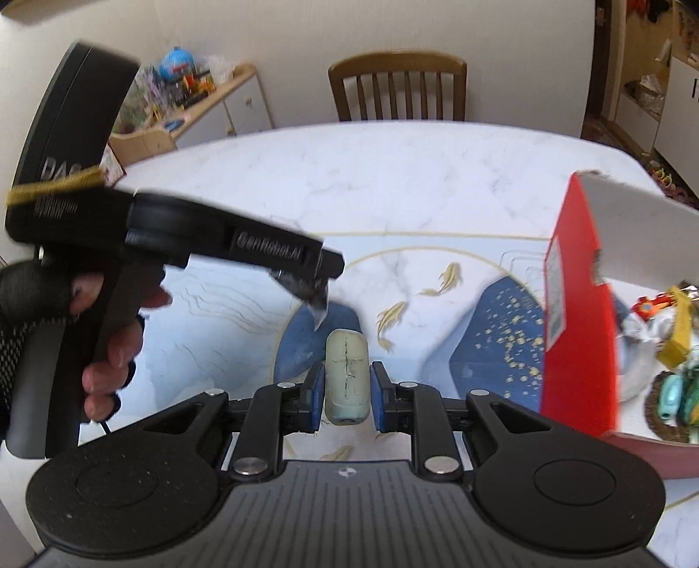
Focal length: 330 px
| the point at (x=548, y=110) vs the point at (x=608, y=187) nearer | The point at (x=608, y=187) |
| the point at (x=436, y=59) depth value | 788 mm |
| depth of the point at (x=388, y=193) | 383 mm |
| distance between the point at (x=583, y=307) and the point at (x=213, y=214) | 202 mm |
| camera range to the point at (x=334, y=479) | 53 mm |
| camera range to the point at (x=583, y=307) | 161 mm |
